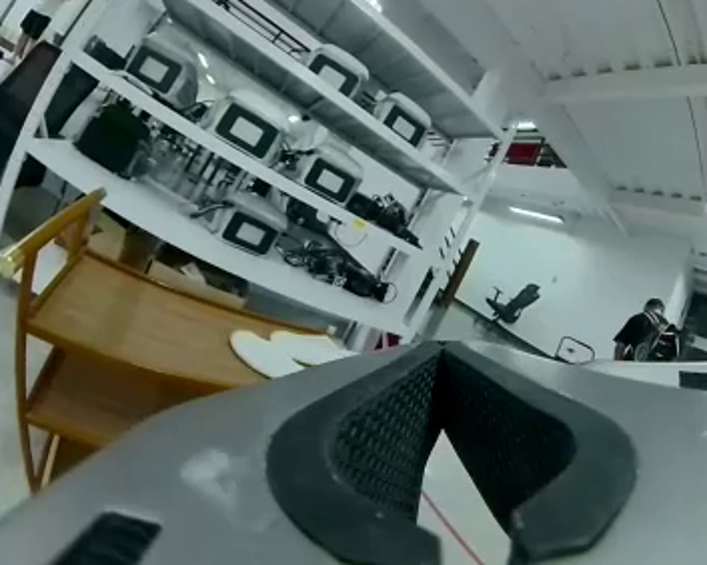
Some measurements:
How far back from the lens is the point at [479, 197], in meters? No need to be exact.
About 1.56 m.
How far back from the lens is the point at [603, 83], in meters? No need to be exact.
About 1.41 m.
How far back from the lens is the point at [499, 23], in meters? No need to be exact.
About 1.59 m.
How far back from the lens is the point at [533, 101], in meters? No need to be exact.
About 2.01 m.
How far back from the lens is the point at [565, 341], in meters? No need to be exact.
About 3.60 m.
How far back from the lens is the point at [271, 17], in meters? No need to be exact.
About 1.36 m.
